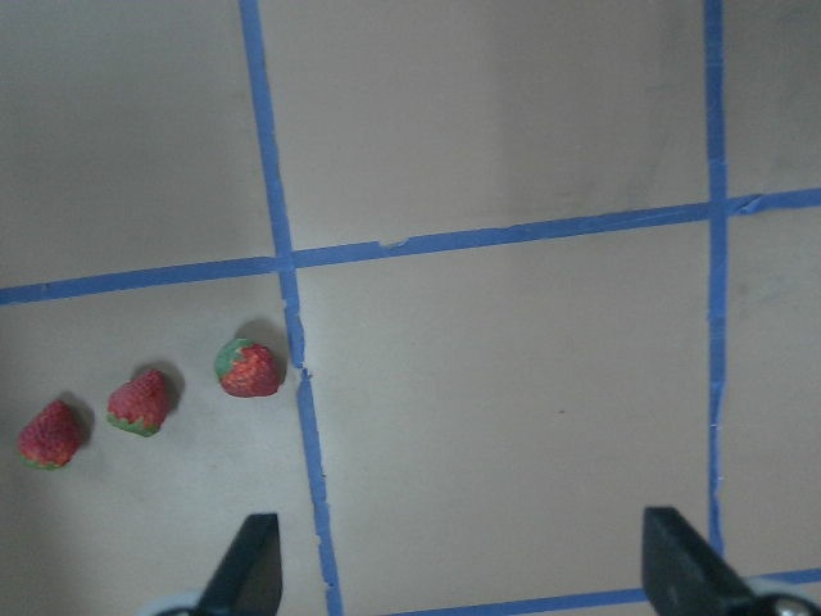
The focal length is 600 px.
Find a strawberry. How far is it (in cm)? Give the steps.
Pixel: (49, 439)
Endpoints: (32, 420), (71, 459)
Apparent size = sqrt((71 - 32)^2 + (459 - 420)^2) = 55 px
Physical size ≈ 3.0 cm
Depth = focal length * physical size / apparent size = 600 * 3.0 / 55 = 32.7 cm
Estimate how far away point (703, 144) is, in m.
0.32
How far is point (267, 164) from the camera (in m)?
0.32
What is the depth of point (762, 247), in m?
0.33
